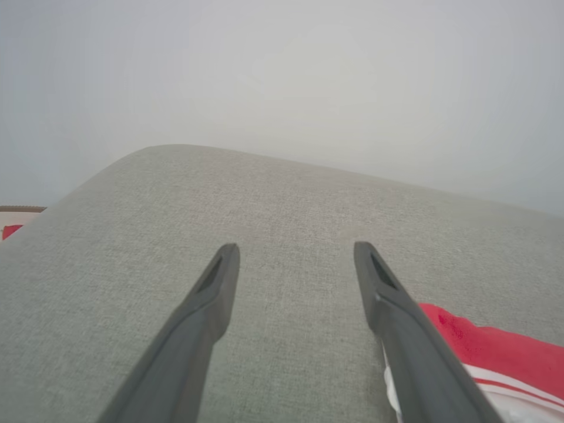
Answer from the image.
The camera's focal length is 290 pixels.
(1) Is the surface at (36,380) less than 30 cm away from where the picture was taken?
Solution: Yes
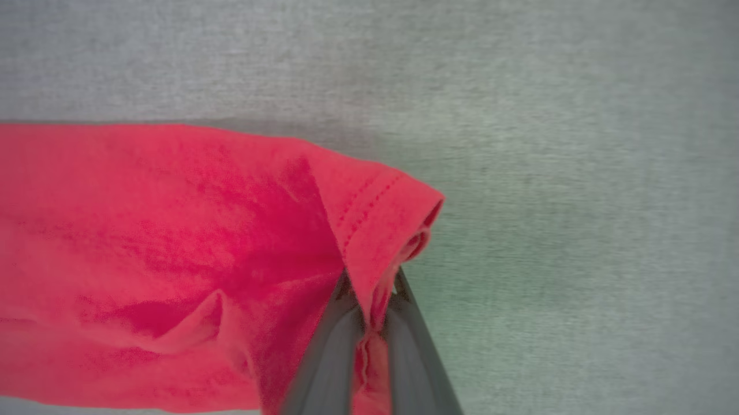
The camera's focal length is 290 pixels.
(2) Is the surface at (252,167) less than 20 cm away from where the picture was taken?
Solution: Yes
